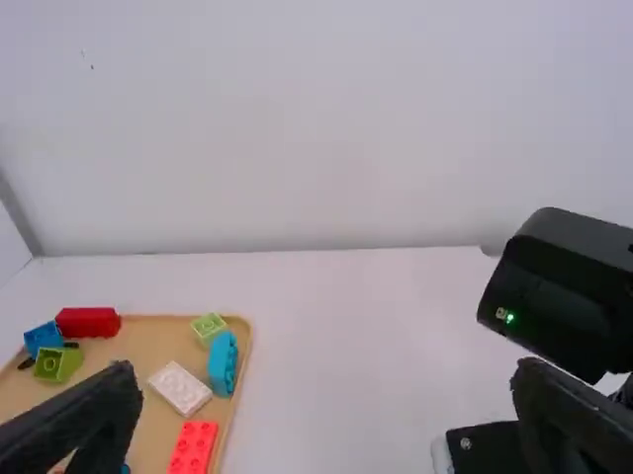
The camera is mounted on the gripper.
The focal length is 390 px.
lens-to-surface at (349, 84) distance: 50.6 cm
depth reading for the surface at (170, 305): 51.6 cm
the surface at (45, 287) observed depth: 56.0 cm
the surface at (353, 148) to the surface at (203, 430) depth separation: 20.5 cm
